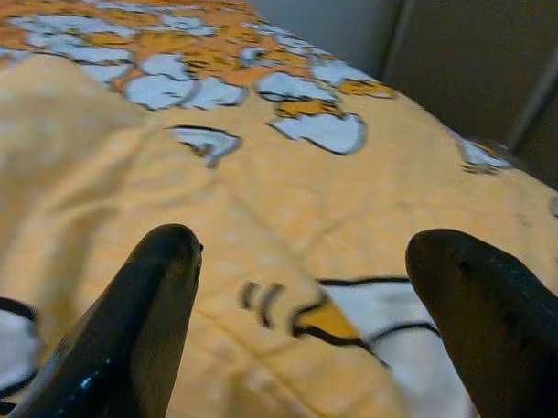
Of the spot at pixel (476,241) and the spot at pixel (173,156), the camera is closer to the spot at pixel (476,241).
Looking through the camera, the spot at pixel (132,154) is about 29 centimetres away.
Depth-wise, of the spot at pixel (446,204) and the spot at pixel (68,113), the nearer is the spot at pixel (68,113).
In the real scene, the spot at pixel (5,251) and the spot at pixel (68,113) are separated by 11 centimetres, point to point.
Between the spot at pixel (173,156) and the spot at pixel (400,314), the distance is 22 centimetres.
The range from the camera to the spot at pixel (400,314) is 29 centimetres.
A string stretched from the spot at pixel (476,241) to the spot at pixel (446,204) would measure 33 centimetres.
